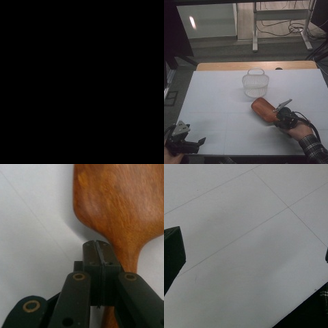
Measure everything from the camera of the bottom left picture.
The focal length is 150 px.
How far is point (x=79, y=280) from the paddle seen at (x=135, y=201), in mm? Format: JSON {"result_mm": 63}
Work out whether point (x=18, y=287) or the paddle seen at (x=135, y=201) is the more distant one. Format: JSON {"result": "point (x=18, y=287)"}
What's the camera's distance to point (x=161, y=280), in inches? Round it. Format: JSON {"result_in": 5}
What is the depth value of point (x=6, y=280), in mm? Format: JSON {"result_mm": 136}
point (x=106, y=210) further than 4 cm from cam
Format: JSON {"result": true}
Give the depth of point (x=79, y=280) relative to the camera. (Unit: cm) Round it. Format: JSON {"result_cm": 7}
